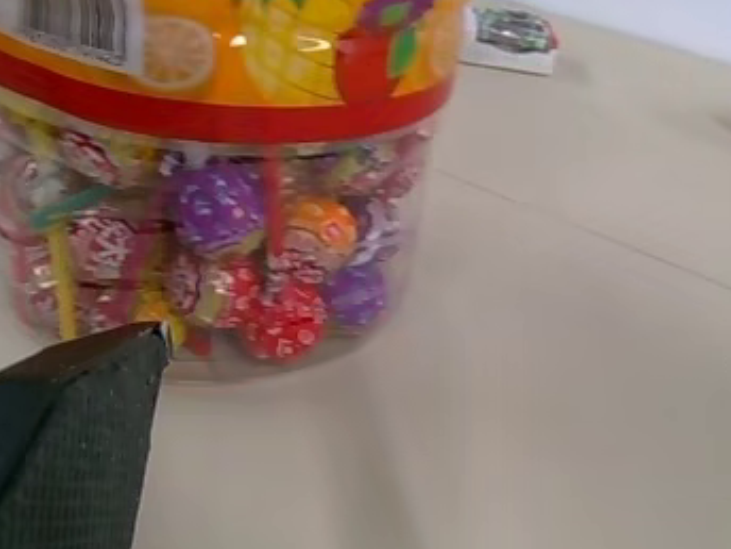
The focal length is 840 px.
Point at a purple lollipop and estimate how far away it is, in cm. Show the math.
Pixel: (213, 198)
Opposite edges: (171, 215), (262, 202)
Size in the image = √((262 − 171)² + (215 − 202)²) = 92 px
Real size ≈ 2.3 cm
Distance from the camera = focal length × real size / size in the image = 840 × 2.3 / 92 = 21.0 cm
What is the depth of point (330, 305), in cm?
25.0
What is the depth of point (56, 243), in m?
0.222
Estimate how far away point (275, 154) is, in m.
0.208
